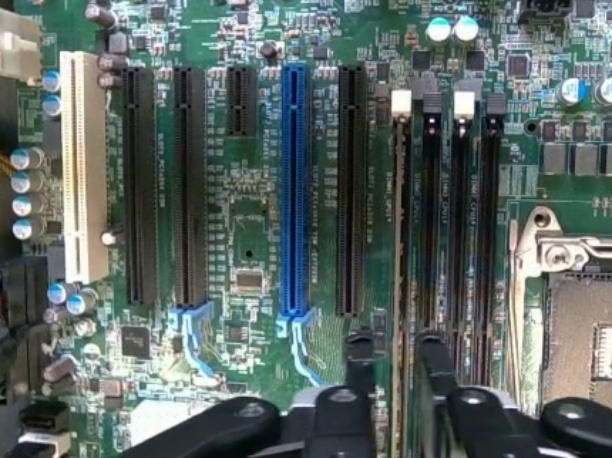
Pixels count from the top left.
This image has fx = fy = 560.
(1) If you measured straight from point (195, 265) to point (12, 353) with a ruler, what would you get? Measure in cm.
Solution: 6.4 centimeters
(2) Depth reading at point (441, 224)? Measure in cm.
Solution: 19.7 centimeters
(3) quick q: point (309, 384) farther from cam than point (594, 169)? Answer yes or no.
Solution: Yes
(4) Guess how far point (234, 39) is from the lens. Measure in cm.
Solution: 20.7 centimeters
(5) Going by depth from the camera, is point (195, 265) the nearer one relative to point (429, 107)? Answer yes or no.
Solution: No
